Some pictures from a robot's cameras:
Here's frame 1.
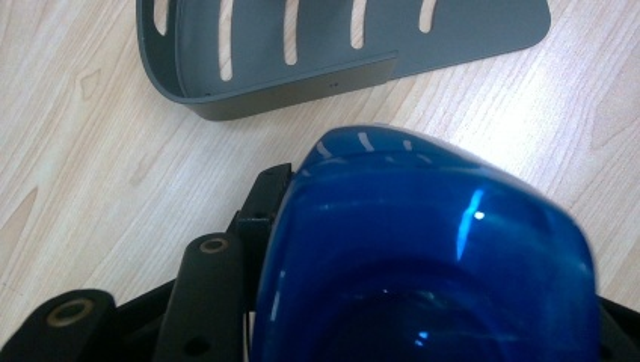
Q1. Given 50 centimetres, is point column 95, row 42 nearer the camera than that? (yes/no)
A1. Yes

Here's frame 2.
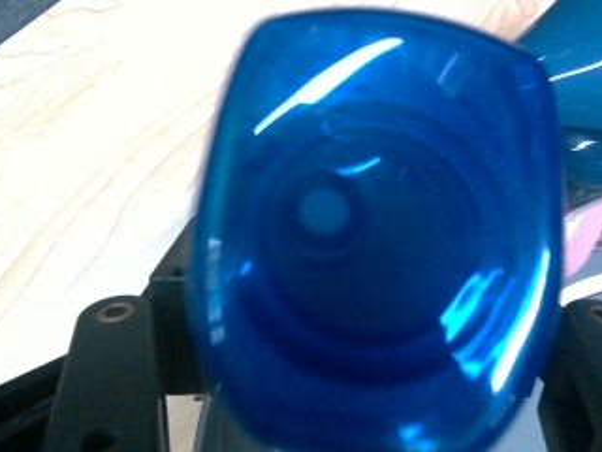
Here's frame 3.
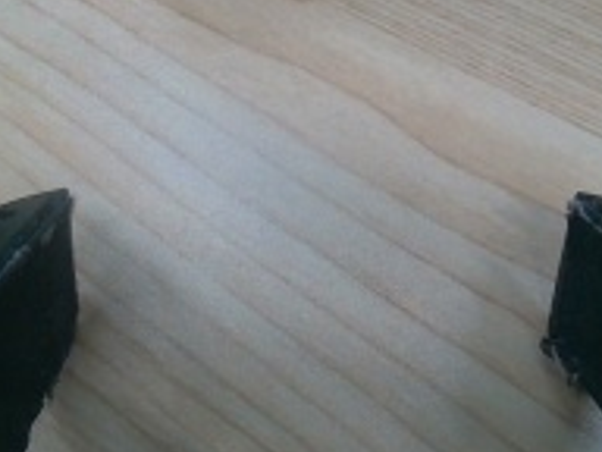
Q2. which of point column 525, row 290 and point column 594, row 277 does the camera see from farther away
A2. point column 525, row 290

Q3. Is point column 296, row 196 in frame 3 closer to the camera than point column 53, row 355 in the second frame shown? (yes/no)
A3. Yes

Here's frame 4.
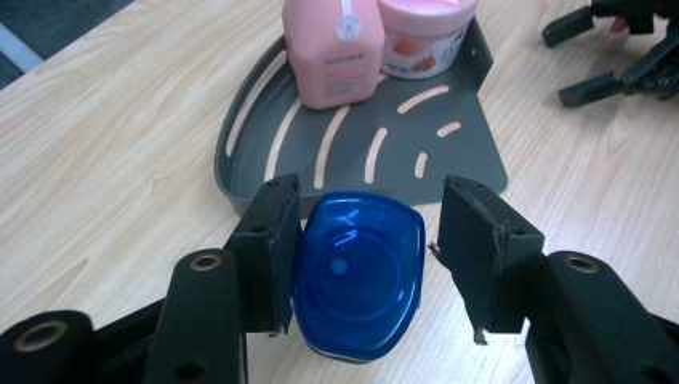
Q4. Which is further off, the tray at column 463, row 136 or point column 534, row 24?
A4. point column 534, row 24

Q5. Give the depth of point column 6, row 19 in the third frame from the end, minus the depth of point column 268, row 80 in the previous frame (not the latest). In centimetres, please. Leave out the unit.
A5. 84.9

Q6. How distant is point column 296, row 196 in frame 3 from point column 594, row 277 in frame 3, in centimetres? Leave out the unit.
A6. 4.9

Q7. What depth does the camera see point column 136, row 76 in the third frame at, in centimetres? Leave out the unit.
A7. 12.4

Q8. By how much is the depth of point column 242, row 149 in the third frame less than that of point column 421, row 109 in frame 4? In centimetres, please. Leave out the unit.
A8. 19.1

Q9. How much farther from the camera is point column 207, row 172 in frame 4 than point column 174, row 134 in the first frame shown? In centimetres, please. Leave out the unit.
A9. 8.3

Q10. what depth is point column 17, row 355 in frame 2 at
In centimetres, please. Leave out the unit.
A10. 19.5

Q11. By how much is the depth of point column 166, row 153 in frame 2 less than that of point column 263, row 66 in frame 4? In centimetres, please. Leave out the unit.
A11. 6.9

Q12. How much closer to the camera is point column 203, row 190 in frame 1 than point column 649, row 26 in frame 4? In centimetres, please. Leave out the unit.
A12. 11.1

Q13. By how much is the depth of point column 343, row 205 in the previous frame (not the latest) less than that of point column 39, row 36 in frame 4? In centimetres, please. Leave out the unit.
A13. 109.6

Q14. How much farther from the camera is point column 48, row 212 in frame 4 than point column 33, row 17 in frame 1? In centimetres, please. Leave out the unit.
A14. 6.1

